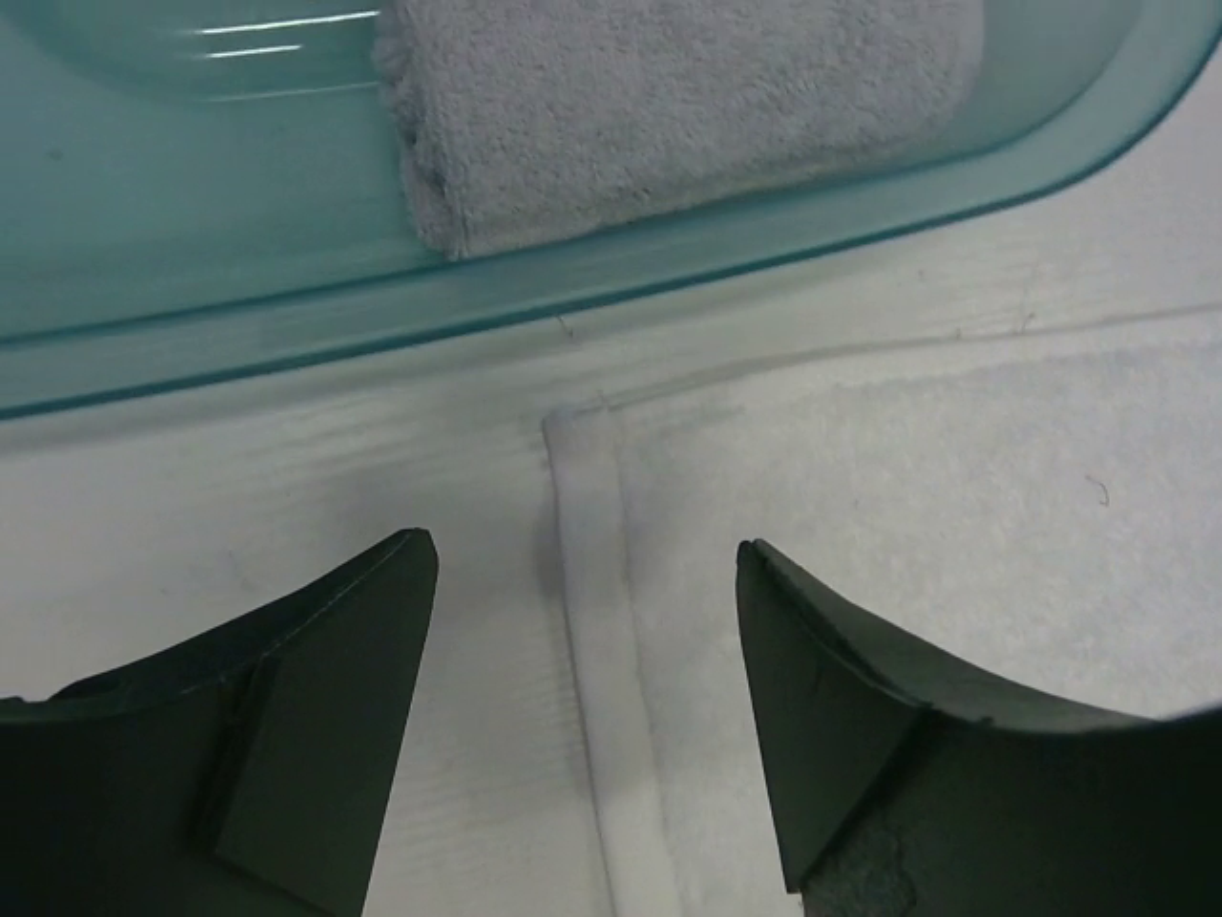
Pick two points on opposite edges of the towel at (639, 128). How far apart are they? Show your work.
Actual size ≈ 12.7 cm
Endpoints: (398, 128), (938, 128)
Size in the image = 938 − 398 = 540 px
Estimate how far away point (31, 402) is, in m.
0.18
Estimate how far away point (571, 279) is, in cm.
20.9
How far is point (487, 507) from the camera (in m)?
0.21
